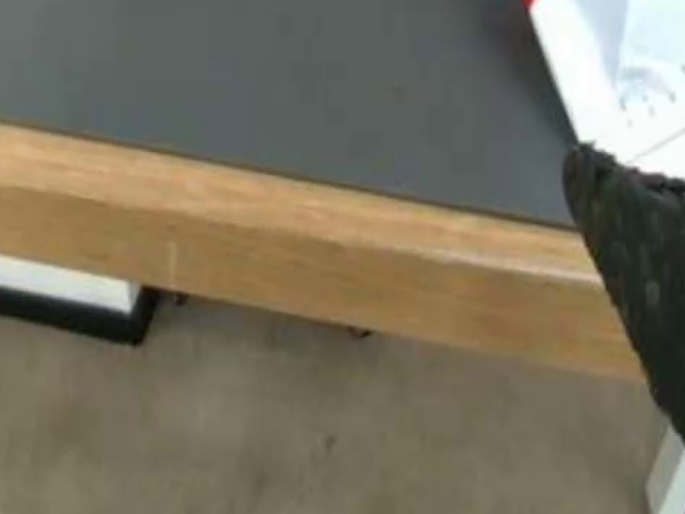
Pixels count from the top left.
Operator: Checking: how far is the spot at pixel 252,503 from my camera right now (m)?
Robot: 1.092 meters
Operator: Depth estimate for the spot at pixel 500,270, please. Use m.
Robot: 0.185 meters
Operator: distance camera the spot at pixel 239,264
Use m.
Robot: 0.196 meters
Operator: Which has the lower depth value, the spot at pixel 104,504 or the spot at pixel 430,196?
Robot: the spot at pixel 430,196
